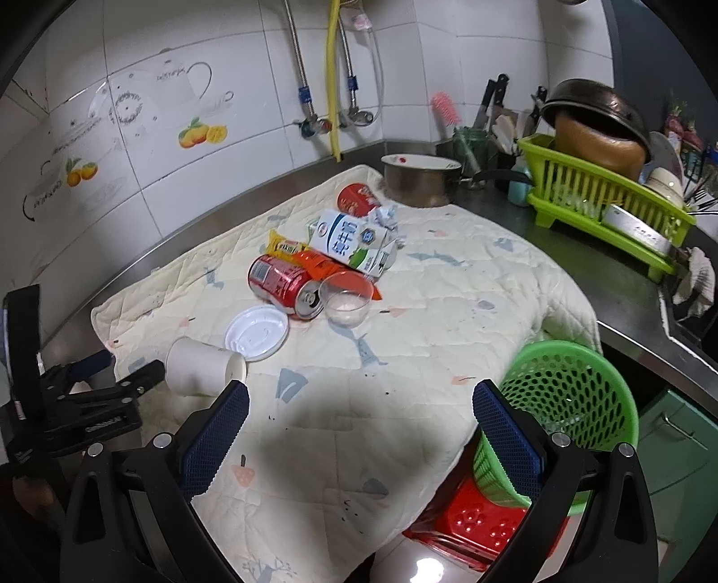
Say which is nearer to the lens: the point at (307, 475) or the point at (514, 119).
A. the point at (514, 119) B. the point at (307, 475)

B. the point at (307, 475)

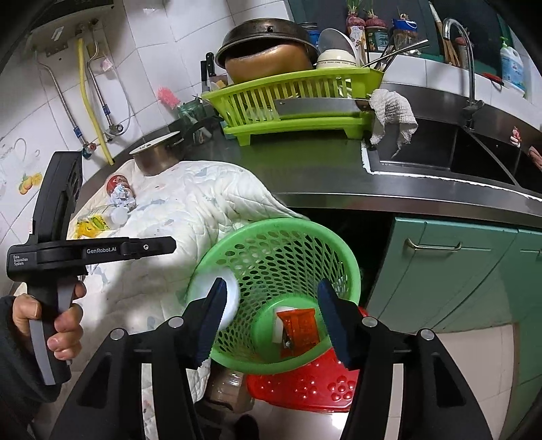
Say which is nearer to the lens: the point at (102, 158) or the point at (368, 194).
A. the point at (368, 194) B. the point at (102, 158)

A. the point at (368, 194)

